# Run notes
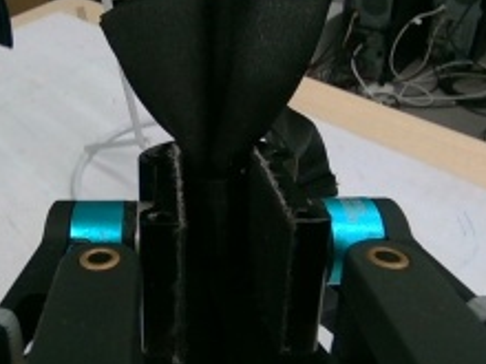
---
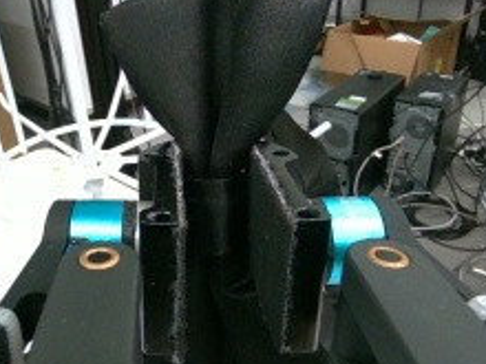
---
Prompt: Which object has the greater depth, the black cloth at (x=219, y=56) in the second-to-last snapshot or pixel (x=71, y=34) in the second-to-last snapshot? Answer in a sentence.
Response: Of the black cloth at (x=219, y=56) in the second-to-last snapshot and pixel (x=71, y=34) in the second-to-last snapshot, the one farther from the camera is pixel (x=71, y=34) in the second-to-last snapshot.

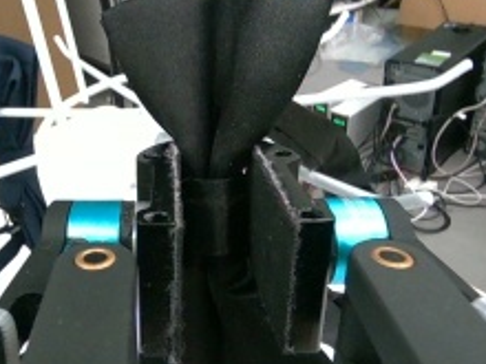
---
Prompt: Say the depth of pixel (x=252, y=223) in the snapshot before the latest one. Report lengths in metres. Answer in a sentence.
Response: Pixel (x=252, y=223) in the snapshot before the latest one appears at a camera distance of 0.096m.

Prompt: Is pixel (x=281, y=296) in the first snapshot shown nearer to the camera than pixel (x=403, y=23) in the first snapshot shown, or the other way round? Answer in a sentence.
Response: Out of pixel (x=403, y=23) in the first snapshot shown and pixel (x=281, y=296) in the first snapshot shown, closest to the camera is pixel (x=281, y=296) in the first snapshot shown.

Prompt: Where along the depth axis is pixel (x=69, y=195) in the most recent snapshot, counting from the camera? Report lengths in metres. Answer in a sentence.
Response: The distance from the camera to pixel (x=69, y=195) in the most recent snapshot comes out to 0.496m.

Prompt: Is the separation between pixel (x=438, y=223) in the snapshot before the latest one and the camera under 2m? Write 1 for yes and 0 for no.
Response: 1

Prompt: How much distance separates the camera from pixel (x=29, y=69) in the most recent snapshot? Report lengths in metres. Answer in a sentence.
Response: From the look of it, pixel (x=29, y=69) in the most recent snapshot is 0.189m from the camera.

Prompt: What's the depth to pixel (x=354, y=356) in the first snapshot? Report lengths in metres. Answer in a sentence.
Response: The scene depth at pixel (x=354, y=356) in the first snapshot is 0.073m.

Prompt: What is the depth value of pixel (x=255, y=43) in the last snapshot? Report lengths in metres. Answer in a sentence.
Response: Relative to the camera, pixel (x=255, y=43) in the last snapshot sits at a depth of 0.090m.

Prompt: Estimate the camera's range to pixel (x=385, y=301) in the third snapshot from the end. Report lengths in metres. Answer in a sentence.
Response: The distance between the lens and pixel (x=385, y=301) in the third snapshot from the end is 0.063m.

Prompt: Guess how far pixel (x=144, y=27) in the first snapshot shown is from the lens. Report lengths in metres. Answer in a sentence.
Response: Relative to the camera, pixel (x=144, y=27) in the first snapshot shown sits at a depth of 0.079m.

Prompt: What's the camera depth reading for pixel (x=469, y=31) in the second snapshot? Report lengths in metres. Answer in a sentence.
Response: Relative to the camera, pixel (x=469, y=31) in the second snapshot sits at a depth of 2.568m.

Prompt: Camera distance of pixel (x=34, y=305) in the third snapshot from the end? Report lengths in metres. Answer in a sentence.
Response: Measured from the camera, pixel (x=34, y=305) in the third snapshot from the end is 0.069m away.

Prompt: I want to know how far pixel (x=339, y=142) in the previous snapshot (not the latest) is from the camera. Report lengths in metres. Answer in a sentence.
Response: The distance from the camera to pixel (x=339, y=142) in the previous snapshot (not the latest) is 1.559m.

